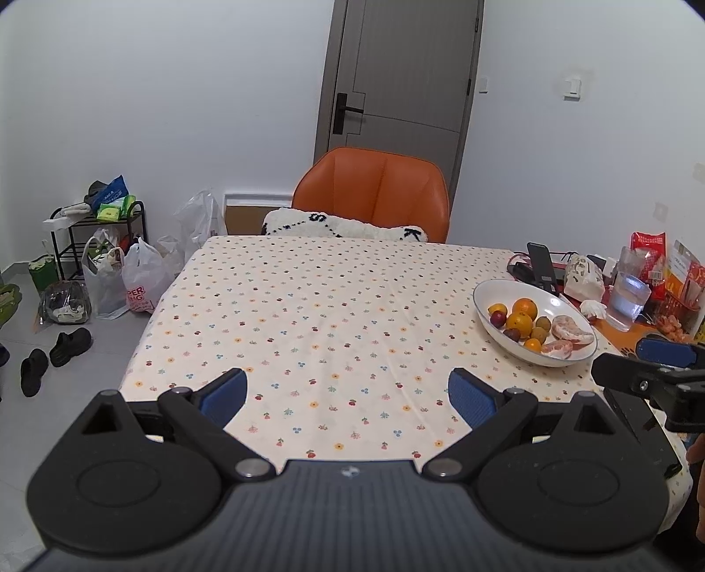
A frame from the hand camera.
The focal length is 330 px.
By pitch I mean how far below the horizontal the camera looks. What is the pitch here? 29 degrees
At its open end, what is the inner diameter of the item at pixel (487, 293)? 193 millimeters
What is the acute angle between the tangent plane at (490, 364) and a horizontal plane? 0 degrees
